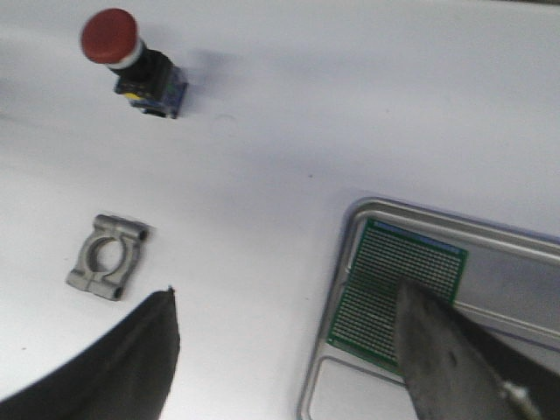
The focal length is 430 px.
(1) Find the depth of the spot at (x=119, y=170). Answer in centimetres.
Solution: 32.3
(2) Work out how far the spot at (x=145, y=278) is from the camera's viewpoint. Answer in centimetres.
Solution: 29.1
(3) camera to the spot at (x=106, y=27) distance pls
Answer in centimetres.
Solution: 26.5
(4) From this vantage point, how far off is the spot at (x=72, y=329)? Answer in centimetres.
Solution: 29.0
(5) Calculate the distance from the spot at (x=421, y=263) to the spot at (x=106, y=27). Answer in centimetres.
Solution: 23.6
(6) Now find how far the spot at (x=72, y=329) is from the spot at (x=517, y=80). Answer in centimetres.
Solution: 33.4
